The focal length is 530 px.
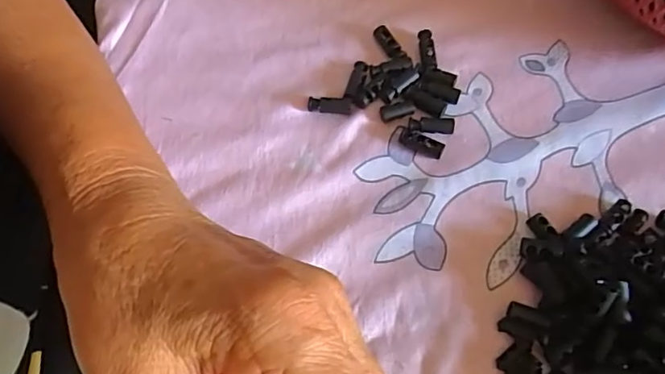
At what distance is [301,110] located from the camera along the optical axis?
29.8 centimetres

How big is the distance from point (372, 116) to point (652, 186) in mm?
149

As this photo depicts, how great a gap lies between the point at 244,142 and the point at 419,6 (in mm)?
140

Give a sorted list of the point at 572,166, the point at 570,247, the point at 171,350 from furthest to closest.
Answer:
1. the point at 572,166
2. the point at 570,247
3. the point at 171,350

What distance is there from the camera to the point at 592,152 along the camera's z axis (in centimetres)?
28.2

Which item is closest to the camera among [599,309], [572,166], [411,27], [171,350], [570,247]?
[171,350]

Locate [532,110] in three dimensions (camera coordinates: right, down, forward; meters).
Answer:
(0.111, -0.043, 0.294)

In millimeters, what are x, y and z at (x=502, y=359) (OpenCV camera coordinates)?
(76, 76, 235)

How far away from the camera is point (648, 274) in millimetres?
229

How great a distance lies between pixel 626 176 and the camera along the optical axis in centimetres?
27.5

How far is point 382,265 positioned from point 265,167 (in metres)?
0.08

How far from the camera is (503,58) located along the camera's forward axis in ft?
1.02

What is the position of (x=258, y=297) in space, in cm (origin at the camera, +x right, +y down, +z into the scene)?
(-2.0, 3.0, 14.5)

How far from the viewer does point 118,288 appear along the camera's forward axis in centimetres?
15.5

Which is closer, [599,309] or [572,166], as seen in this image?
[599,309]

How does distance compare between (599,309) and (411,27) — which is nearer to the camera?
(599,309)

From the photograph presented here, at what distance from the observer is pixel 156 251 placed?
160mm

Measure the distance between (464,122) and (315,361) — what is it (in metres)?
0.19

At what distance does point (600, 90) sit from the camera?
29.7 centimetres

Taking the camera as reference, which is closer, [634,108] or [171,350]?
[171,350]

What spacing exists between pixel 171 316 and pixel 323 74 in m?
0.19

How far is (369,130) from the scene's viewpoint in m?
0.29

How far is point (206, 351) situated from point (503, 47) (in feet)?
0.82
